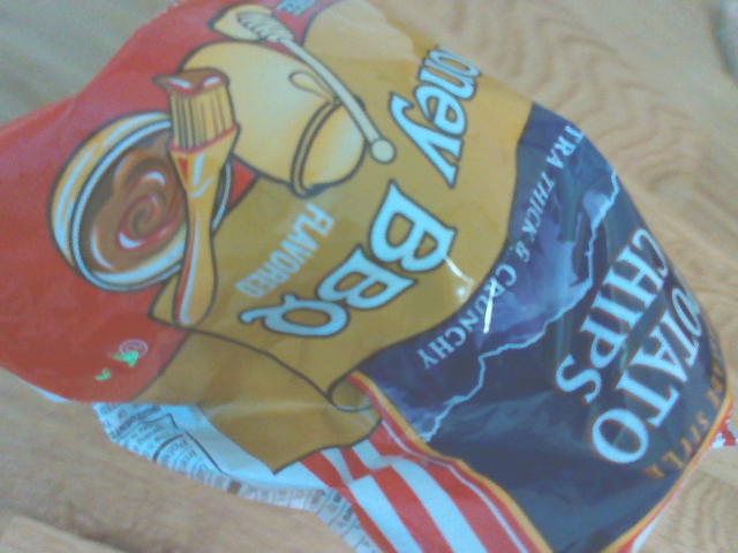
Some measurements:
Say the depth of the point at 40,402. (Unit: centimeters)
approx. 19.2 centimeters
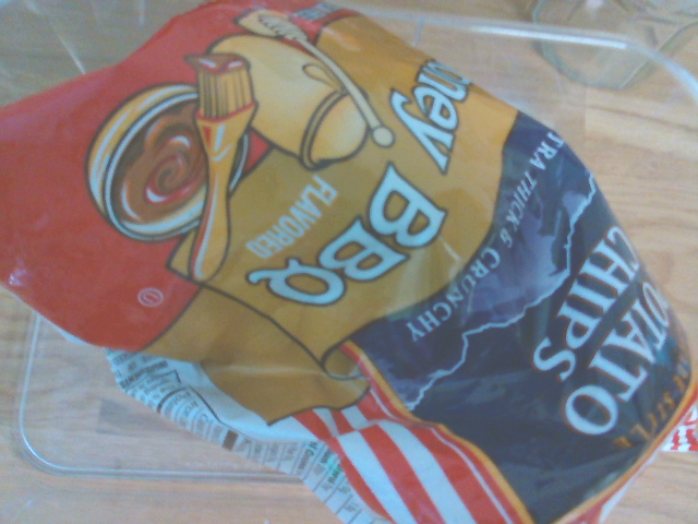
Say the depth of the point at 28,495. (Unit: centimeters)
approx. 25.4 centimeters
